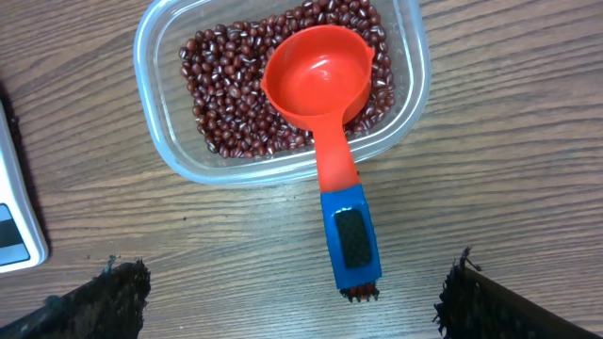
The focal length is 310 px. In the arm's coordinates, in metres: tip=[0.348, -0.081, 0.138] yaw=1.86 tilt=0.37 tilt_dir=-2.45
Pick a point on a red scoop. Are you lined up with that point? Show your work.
Red scoop: at (316, 75)
Spot straight below the gripper: (327, 196)
Error right in the picture ~ -0.008 m
Error up in the picture ~ 0.087 m
Picture right, in the arm's axes = (cos(yaw), sin(yaw)) = (cos(1.86), sin(1.86)) = (-0.285, 0.958)
Picture up, in the arm's axes = (-sin(yaw), cos(yaw)) = (-0.958, -0.285)
Move = error right * picture right + error up * picture up = -0.008 * (-0.285, 0.958) + 0.087 * (-0.958, -0.285) = (-0.081, -0.032) m
New position = tip + move = (0.348, -0.081) + (-0.081, -0.032) = (0.267, -0.113) m
Distance to move = sqrt((-0.081)**2 + (-0.032)**2) = 0.087 m
Lined up (within 0.02 m)? 0.087 >= 0.02, so no
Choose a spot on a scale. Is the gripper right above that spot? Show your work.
Scale: at (14, 226)
Spot straight below the gripper: (327, 196)
Error right in the picture ~ -0.275 m
Error up in the picture ~ -0.034 m
Picture right, in the arm's axes = (cos(yaw), sin(yaw)) = (cos(1.86), sin(1.86)) = (-0.285, 0.958)
Picture up, in the arm's axes = (-sin(yaw), cos(yaw)) = (-0.958, -0.285)
Move = error right * picture right + error up * picture up = -0.275 * (-0.285, 0.958) + (-0.034) * (-0.958, -0.285) = (0.111, -0.254) m
New position = tip + move = (0.348, -0.081) + (0.111, -0.254) = (0.459, -0.335) m
Distance to move = sqrt(0.111**2 + (-0.254)**2) = 0.277 m
Lined up (within 0.02 m)? 0.277 >= 0.02, so no
